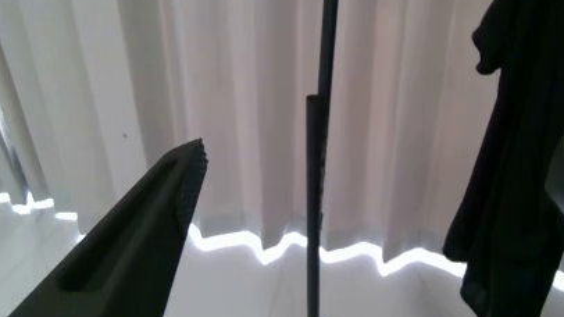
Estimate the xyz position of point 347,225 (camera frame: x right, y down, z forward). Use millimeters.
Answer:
(217, 218, 1439)

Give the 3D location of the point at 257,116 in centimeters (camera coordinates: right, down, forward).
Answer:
(-5.9, -11.3, 122.7)

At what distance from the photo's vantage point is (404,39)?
108.2 cm

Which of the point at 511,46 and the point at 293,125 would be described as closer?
the point at 511,46

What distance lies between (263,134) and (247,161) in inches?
4.51

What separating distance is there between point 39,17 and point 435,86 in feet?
3.283

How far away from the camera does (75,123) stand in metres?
1.341

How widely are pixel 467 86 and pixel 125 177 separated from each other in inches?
40.19

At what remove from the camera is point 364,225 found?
1460 mm

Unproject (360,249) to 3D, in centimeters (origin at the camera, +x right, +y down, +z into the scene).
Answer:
(25.8, 29.6, 143.5)

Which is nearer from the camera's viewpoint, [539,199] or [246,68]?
[539,199]

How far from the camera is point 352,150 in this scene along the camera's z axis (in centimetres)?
131.0

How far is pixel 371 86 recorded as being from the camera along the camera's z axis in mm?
1180

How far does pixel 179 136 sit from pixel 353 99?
1.673 feet

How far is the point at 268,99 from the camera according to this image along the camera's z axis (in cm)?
120.8

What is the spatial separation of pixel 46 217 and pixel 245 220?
0.633 metres

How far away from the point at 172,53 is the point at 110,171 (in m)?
0.445

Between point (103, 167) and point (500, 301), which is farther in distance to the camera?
point (103, 167)

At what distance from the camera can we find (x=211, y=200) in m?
1.448

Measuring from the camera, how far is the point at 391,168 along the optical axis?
128.3 centimetres

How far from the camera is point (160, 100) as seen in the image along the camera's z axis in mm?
1287
